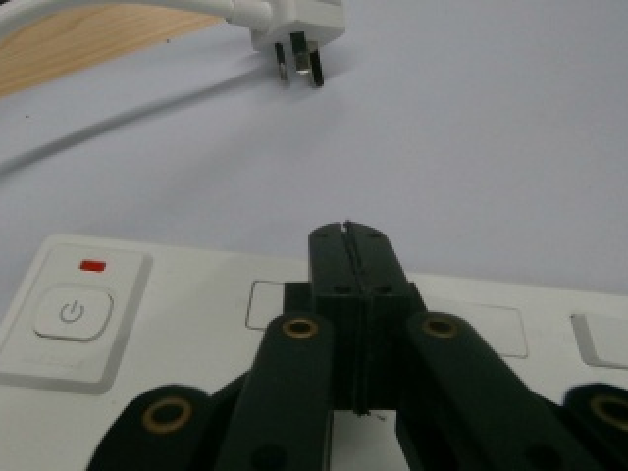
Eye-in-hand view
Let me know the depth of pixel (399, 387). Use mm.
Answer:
Approximately 77 millimetres
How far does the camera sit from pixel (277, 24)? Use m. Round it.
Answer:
Approximately 0.18 metres
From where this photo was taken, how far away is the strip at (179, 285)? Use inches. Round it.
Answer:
Approximately 4 inches
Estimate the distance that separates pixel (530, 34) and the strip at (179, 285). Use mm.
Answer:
Approximately 242 millimetres
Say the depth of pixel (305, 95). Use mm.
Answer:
Approximately 199 millimetres
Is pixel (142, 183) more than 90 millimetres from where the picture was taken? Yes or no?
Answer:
Yes
